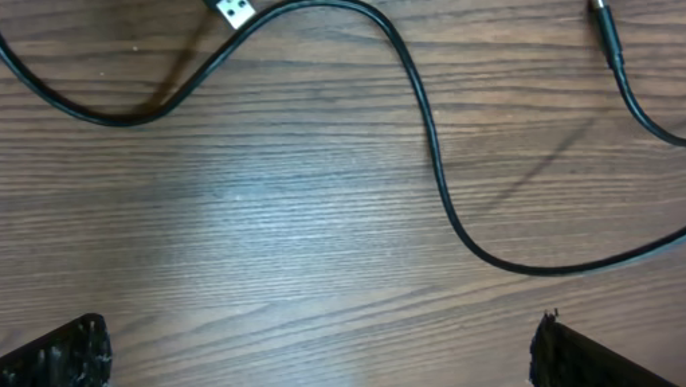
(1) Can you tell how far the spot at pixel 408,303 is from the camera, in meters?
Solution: The camera is 0.294 meters from the spot at pixel 408,303.
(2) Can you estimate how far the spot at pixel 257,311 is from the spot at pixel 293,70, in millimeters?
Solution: It's about 154 millimeters.
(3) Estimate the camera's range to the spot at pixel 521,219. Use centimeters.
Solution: Looks like 27.1 centimeters.
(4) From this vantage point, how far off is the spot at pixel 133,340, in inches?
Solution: 10.7 inches from the camera.
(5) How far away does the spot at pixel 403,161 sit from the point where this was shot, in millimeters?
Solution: The depth is 236 millimeters.
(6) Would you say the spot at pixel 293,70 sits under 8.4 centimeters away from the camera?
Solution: no
